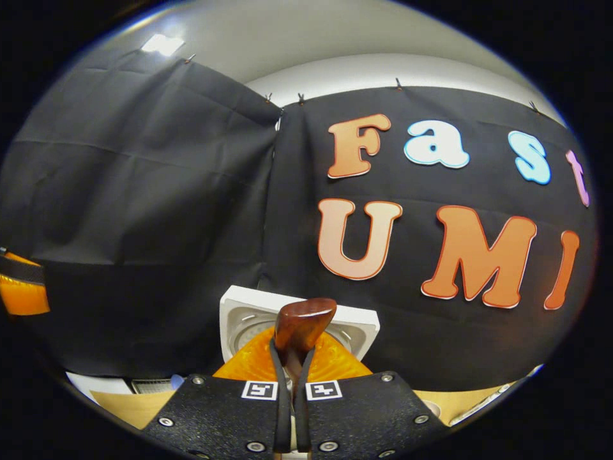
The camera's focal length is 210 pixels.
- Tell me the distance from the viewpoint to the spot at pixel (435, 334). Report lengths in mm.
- The spot at pixel (435, 334) sits about 468mm away.
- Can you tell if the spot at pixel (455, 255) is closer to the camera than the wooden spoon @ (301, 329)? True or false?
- false
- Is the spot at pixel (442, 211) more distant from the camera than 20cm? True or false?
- true
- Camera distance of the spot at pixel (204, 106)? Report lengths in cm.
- Roughly 60.7cm.
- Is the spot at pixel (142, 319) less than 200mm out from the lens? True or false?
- false
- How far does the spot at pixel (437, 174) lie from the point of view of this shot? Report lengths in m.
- I'd say 0.537m.
